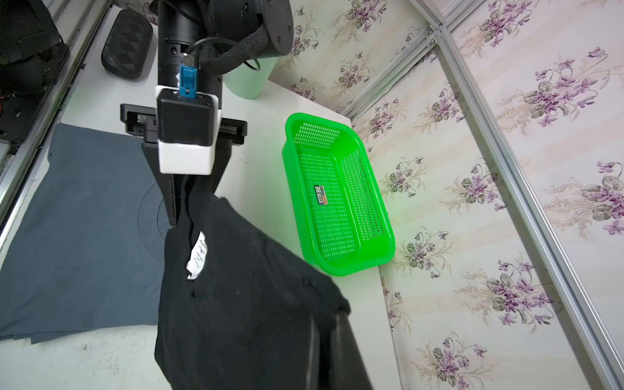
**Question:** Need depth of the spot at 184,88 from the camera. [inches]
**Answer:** approx. 6.9 inches

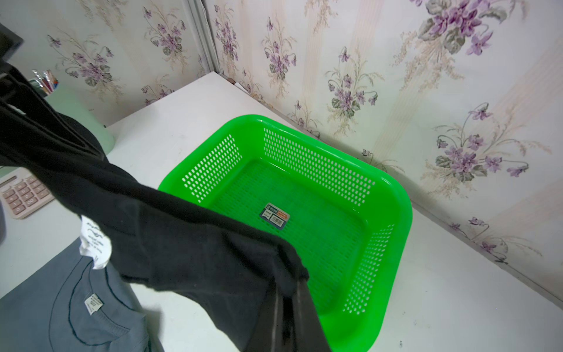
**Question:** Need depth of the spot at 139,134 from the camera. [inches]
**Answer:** approx. 21.1 inches

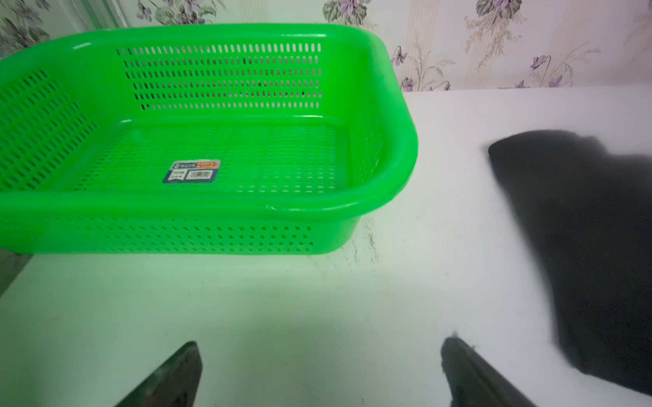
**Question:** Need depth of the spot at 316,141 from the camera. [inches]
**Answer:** approx. 12.4 inches

